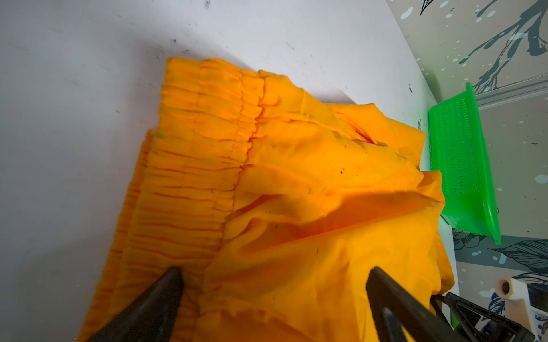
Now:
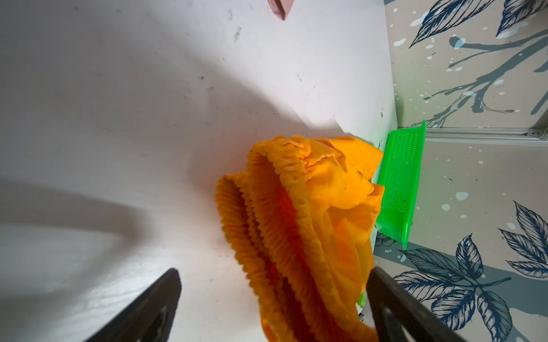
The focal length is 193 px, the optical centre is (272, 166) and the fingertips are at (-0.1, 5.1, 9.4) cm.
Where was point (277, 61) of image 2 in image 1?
[260, 26]
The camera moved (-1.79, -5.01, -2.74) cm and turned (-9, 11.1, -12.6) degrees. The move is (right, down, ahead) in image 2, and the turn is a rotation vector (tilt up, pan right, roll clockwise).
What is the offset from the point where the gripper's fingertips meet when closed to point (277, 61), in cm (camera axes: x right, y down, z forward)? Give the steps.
Same point in image 1: (260, 26)
Lens distortion: small
Without the rotation = (260, 26) rotated by (9, -11.1, 12.6) degrees = (257, -33)
Parallax in y = -33 − 61 = -94 px
Pixels from centre = -33 − 166 = -199 px
Depth = (focal length × move down − pixels from centre × move ahead) / parallax = (193 × (-5.01) − (-199) × (-2.74)) / (-94) = (-966.93 − 545.26) / (-94) = -1512.19 / (-94) = 16.1 cm
Right of the camera ≈ 0.4 cm
Down from the camera ≈ -8.2 cm
From the fingertips = (right, down, depth) − fingertips = (0.4, -8.2, 16.1) − (-0.1, 5.1, 9.4) = (0.5, -13.3, 6.7) cm
Between the fingers? no
